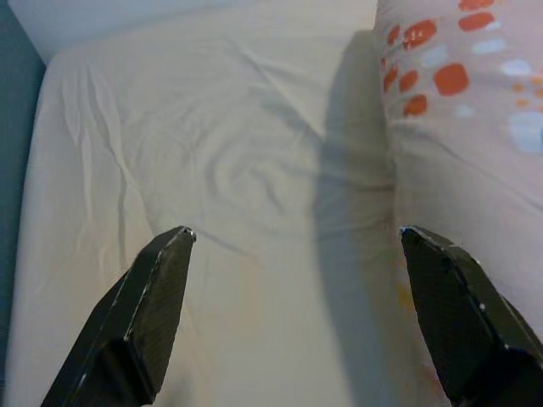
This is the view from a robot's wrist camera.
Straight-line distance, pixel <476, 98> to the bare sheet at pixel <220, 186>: 28.7 cm.
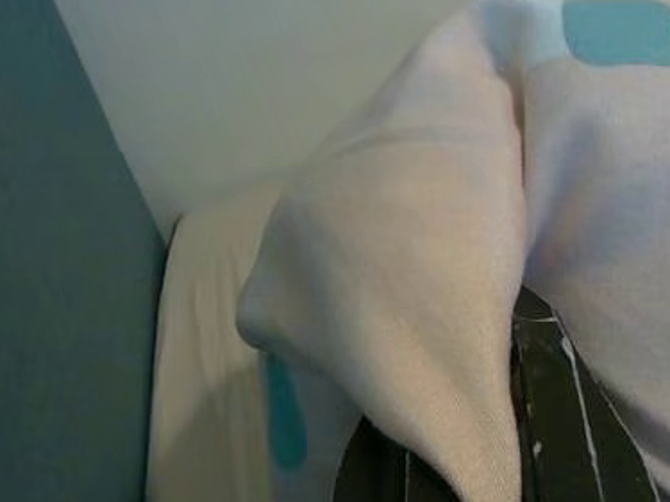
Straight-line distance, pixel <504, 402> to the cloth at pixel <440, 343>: 0.9 cm.
